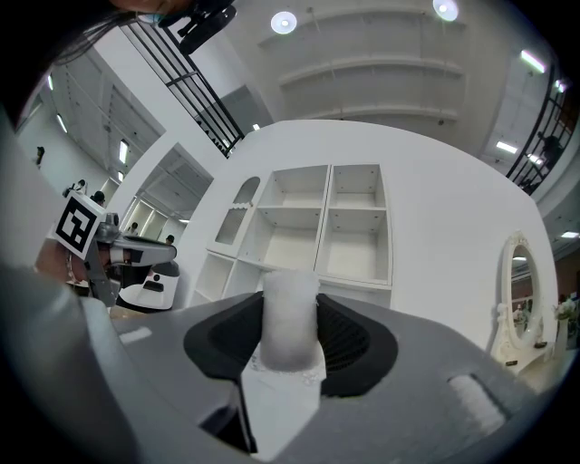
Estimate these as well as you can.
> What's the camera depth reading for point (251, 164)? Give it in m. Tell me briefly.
Depth: 1.57 m.
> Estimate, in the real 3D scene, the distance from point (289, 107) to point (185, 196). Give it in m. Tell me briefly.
Looks like 4.04 m.
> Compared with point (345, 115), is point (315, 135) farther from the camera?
no
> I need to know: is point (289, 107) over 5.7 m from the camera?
no
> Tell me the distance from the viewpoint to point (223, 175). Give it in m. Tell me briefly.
1.79 m from the camera.
